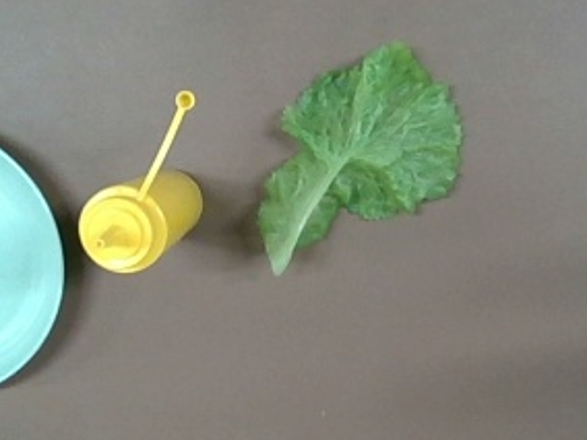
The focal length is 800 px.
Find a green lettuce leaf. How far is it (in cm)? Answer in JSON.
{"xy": [377, 127], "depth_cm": 54.1}
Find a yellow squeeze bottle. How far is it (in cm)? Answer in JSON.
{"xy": [133, 220], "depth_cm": 41.8}
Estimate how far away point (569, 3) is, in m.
0.545
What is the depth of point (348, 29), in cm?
54.8
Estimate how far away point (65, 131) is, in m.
0.558
